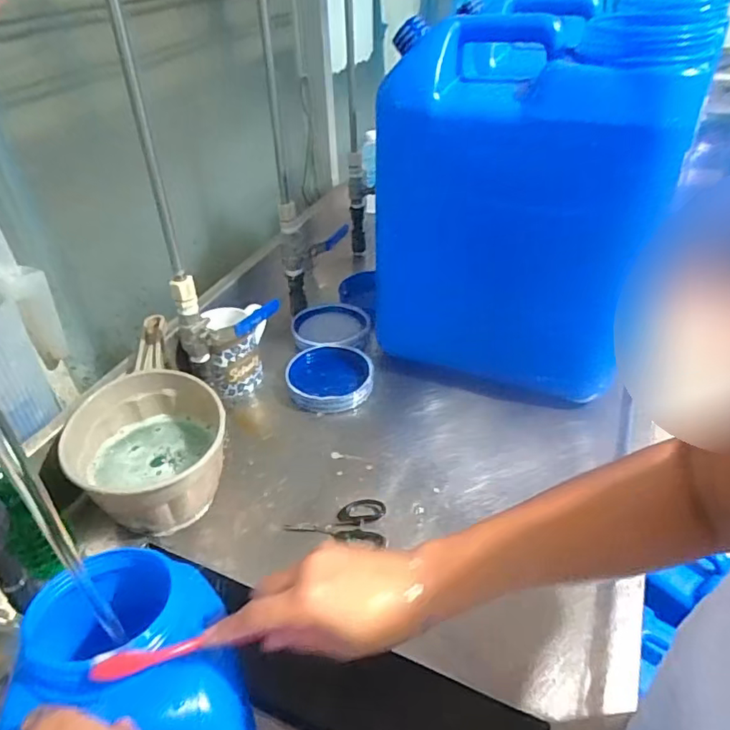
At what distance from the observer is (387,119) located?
0.609m

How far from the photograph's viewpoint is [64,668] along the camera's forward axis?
1.141ft

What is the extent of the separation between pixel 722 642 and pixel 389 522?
365mm

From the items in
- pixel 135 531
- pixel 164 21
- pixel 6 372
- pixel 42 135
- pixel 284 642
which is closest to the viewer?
pixel 284 642

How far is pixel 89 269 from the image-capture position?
69.8 cm

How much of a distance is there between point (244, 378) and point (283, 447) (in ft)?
0.409

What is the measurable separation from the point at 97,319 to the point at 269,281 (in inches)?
10.95

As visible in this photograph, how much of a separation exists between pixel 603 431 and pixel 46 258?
0.713m

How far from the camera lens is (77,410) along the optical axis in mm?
593

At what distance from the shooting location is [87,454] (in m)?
0.601

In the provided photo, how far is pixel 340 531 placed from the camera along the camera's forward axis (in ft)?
1.922

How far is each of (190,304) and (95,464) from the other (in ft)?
0.693

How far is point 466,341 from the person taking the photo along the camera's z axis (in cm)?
70.0

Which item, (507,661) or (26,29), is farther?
(26,29)

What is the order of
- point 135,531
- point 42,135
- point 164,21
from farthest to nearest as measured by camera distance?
point 164,21 > point 42,135 > point 135,531

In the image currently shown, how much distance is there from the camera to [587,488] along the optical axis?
1.293 ft

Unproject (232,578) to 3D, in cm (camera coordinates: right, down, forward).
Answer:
(-13.7, 21.9, 55.2)

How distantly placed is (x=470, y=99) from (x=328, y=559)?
1.630ft

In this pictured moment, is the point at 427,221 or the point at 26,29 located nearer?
the point at 427,221

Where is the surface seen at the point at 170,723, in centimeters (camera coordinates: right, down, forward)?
(-13.0, 23.9, 35.3)

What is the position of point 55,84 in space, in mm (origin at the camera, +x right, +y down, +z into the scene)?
(-445, -402, 772)

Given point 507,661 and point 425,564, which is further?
point 507,661

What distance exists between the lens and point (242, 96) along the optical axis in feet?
3.832
